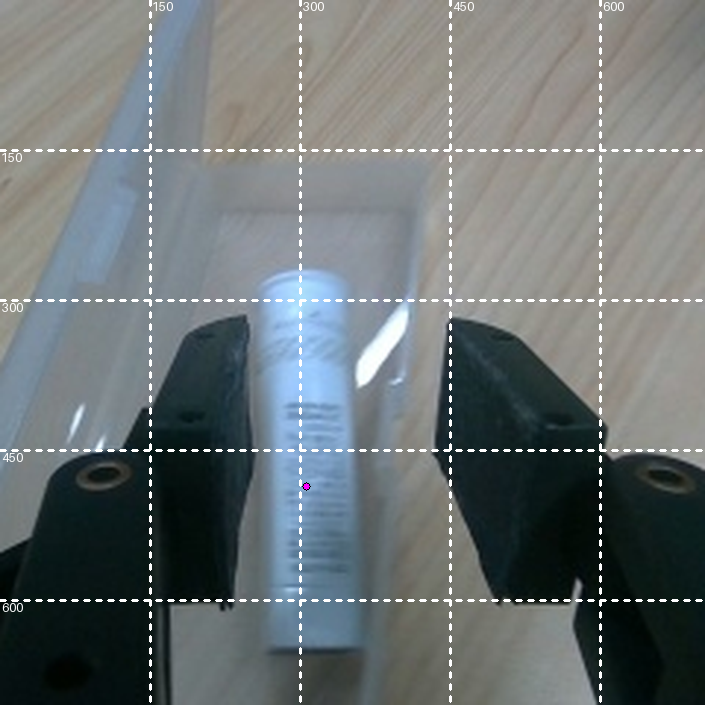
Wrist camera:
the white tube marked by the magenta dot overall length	8 cm
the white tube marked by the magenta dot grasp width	2 cm
